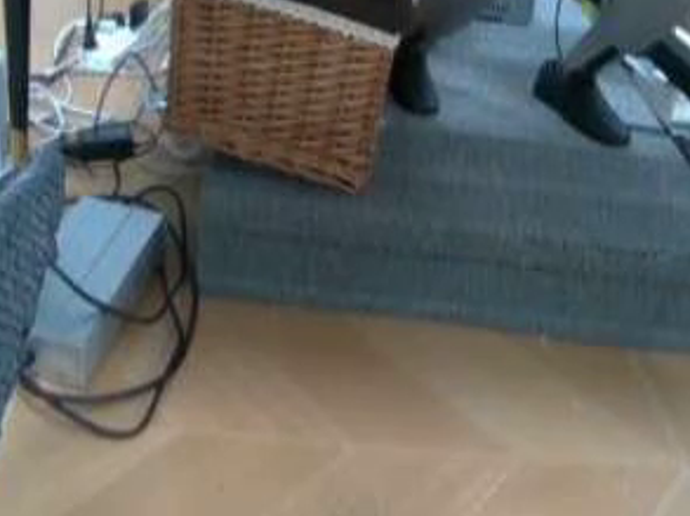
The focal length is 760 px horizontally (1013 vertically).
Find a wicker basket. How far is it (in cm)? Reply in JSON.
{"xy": [279, 81], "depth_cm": 101.8}
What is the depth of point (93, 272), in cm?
99.3
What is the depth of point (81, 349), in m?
0.902
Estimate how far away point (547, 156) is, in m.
1.202
